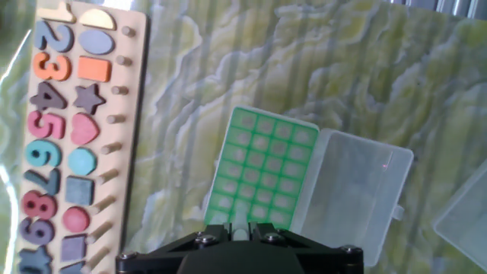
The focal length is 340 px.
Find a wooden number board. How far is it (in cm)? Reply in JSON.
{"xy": [88, 36], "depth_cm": 44.4}
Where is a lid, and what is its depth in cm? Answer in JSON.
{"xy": [347, 208], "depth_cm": 46.9}
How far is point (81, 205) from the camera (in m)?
0.478
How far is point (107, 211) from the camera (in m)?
0.478
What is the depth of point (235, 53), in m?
0.451
